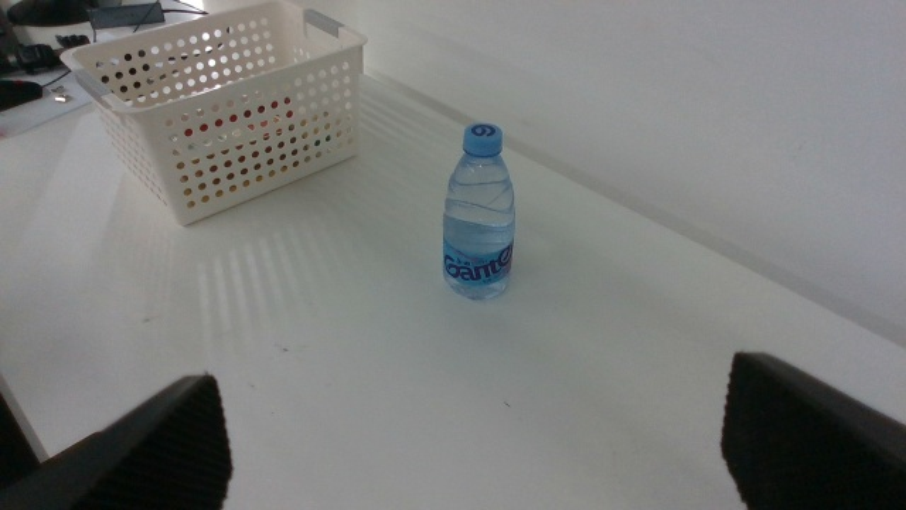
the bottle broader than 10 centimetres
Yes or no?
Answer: No.
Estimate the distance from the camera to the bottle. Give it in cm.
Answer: I'd estimate 53.8 centimetres.
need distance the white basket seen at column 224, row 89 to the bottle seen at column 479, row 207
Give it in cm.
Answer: Close to 27.8 centimetres.
